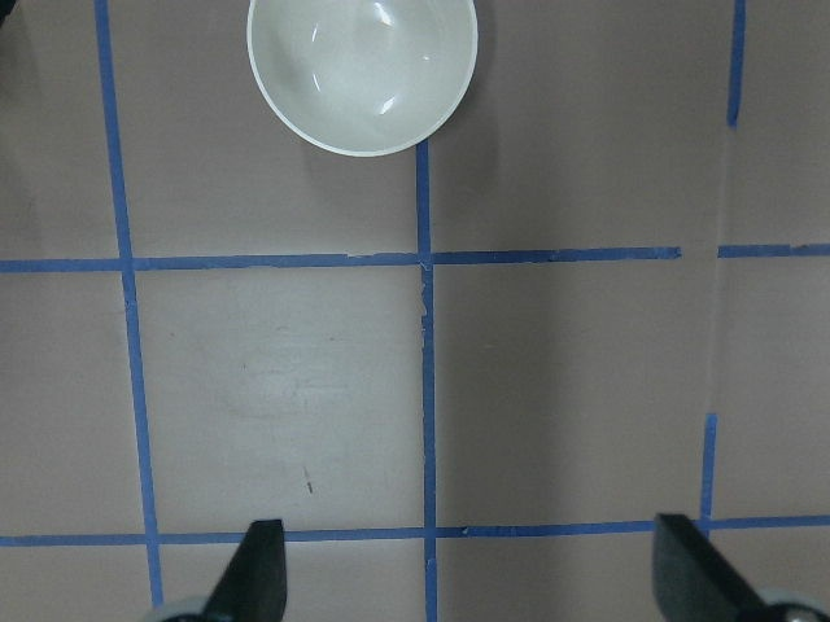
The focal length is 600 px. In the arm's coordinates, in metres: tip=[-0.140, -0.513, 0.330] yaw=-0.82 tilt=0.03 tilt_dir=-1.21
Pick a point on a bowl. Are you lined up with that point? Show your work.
Bowl: pixel (365, 77)
Where the gripper would land: (427, 334)
Error right in the image ≈ -0.044 m
Error up in the image ≈ 0.201 m
Image right, in the arm's axes = (cos(yaw), sin(yaw)) = (cos(-0.82), sin(-0.82)) = (0.682, -0.731)
Image up, in the arm's axes = (-sin(yaw), cos(yaw)) = (0.731, 0.682)
Move = error right × image right + error up × image up = -0.044 × (0.682, -0.731) + 0.201 × (0.731, 0.682) = (0.117, 0.169) m
New position = tip + move = (-0.140, -0.513) + (0.117, 0.169) = (-0.023, -0.344) m
Length of the move = √(0.117² + 0.169²) = 0.206 m
Lined up (within 0.02 m)? 0.206 ≥ 0.02, so no
